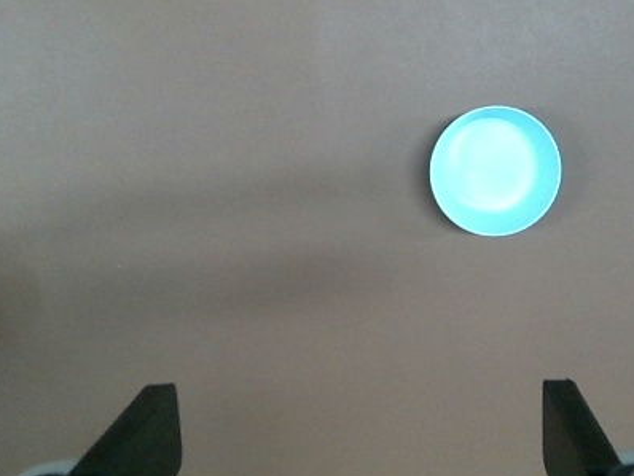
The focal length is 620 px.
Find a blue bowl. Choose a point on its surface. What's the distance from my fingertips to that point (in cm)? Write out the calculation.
Where the fingertips would meet: at (361, 392), depth: about 16.4 cm
Blue bowl: at (496, 161), depth: about 60.1 cm
Ahead = object depth - fingertip depth = 60.1 - 16.4 = 43.7 cm
Right of the fingertips: about 10.2 cm
Down from the fingertips: about -6.6 cm
Distance = sqrt(ahead^2 + right^2 + down^2) = sqrt(43.7^2 + 10.2^2 + (-6.6)^2) = 45.4 cm
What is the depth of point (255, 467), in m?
0.65
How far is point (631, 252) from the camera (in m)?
0.62
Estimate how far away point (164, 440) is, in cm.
14.1
